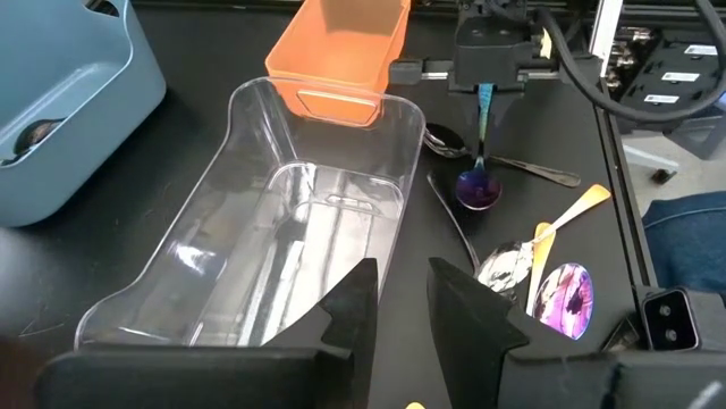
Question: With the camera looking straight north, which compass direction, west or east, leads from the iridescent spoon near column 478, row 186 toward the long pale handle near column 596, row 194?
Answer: East.

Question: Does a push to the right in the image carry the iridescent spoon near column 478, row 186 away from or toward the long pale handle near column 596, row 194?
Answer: Toward.

